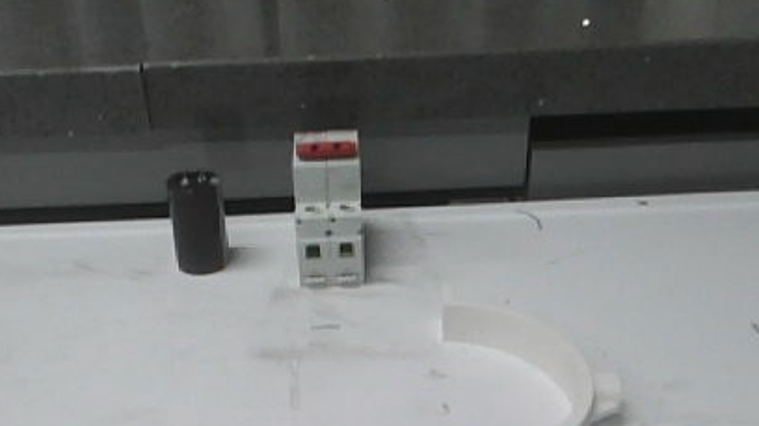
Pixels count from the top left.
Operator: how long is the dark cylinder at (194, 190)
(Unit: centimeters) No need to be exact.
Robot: In the real world, the longest dimension of the dark cylinder at (194, 190) is about 5 cm.
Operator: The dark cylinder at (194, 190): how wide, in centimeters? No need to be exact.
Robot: The dark cylinder at (194, 190) is approximately 3 cm in width.
